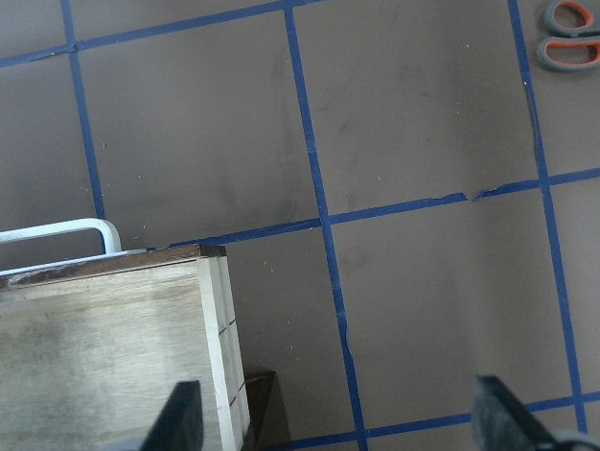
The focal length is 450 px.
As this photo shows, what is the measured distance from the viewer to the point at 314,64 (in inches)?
18.95

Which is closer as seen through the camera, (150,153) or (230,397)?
(230,397)

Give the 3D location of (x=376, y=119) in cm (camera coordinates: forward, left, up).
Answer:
(48.1, -8.2, 11.4)

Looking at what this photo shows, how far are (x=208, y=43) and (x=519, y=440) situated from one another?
0.476 m

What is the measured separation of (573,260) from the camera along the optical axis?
1.565 ft

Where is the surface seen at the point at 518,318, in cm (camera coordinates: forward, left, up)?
(48.1, -23.6, -10.0)

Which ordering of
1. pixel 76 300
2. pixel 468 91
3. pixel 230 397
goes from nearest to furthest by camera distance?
pixel 230 397 → pixel 76 300 → pixel 468 91

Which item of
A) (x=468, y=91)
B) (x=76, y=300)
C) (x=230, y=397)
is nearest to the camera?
(x=230, y=397)

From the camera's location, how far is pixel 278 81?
1.586ft

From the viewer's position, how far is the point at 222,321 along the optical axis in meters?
0.338

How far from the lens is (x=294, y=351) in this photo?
492 mm

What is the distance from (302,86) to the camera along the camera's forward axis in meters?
0.483

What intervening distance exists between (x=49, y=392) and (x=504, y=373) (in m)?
0.449

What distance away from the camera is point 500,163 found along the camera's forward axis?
18.79 inches

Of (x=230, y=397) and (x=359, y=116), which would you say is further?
(x=359, y=116)

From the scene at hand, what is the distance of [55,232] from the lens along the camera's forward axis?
0.346 m

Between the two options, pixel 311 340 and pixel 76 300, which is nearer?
pixel 76 300

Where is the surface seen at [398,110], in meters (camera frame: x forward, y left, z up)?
(0.480, -0.106, 0.123)

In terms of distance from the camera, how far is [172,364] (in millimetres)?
372

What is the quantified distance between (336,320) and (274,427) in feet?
0.454

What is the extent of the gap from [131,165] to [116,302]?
17.8 centimetres

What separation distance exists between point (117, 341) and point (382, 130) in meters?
0.333

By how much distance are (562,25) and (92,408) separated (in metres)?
0.592
